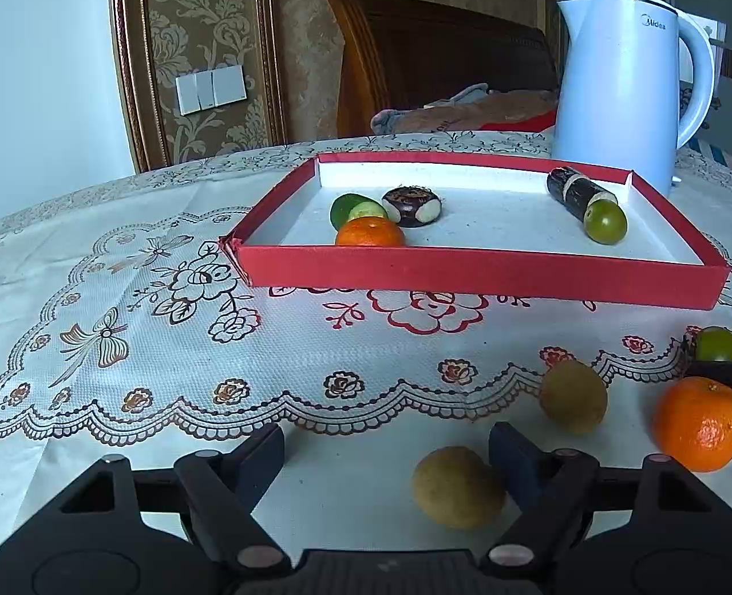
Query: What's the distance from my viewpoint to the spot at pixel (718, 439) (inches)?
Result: 4.4 in
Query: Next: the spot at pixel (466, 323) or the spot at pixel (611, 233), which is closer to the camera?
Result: the spot at pixel (466, 323)
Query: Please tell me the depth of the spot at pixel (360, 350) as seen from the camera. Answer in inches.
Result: 8.3 in
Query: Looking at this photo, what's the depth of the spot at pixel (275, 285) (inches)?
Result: 10.3 in
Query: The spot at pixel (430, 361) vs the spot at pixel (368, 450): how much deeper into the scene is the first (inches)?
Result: 1.6 in
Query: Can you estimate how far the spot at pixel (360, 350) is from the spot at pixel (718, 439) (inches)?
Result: 6.6 in
